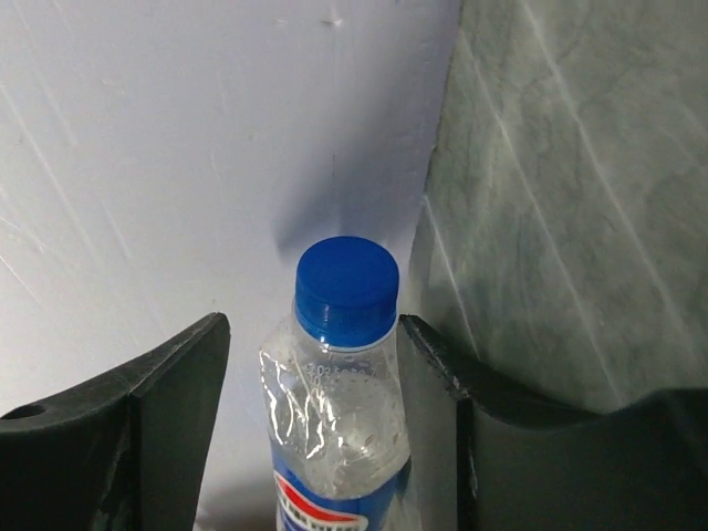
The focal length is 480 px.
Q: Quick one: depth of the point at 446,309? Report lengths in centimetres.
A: 13.0 cm from the camera.
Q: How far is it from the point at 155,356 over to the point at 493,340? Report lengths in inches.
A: Somewhere around 2.9 in.
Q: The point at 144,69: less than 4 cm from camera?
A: no
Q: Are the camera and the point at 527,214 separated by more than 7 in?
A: no
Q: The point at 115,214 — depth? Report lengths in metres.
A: I'd estimate 0.121 m.
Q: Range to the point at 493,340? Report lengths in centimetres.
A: 10.7 cm or so.
